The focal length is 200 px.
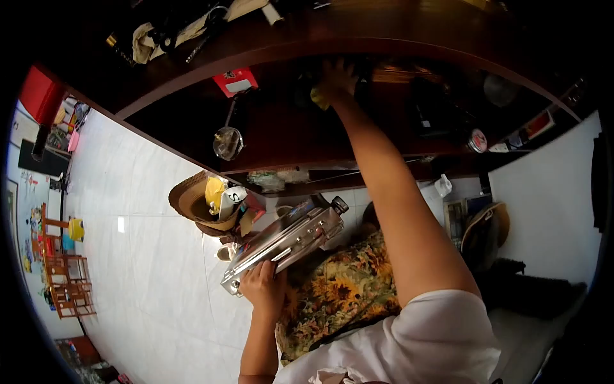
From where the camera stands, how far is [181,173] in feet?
3.296

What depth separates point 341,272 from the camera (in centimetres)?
37.9

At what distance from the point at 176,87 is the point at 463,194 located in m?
1.136

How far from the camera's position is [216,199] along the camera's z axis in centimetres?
65.1

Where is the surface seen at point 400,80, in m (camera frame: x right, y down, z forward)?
(0.256, -0.278, 0.445)

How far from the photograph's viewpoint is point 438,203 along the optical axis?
0.776 meters

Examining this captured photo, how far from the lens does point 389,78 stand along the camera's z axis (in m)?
0.444

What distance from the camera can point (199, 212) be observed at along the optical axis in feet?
2.107

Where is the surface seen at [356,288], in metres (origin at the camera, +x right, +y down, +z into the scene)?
(0.105, 0.228, 0.368)

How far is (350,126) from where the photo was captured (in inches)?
14.39

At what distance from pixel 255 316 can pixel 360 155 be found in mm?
366

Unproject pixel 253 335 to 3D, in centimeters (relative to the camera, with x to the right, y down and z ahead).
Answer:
(-11.0, 31.1, 29.6)

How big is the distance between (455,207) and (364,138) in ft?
2.556

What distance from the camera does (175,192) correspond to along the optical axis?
0.629m

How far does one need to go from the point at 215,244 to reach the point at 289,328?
29.41 inches

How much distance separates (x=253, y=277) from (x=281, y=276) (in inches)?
2.15

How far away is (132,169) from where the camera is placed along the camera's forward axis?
105.5 cm
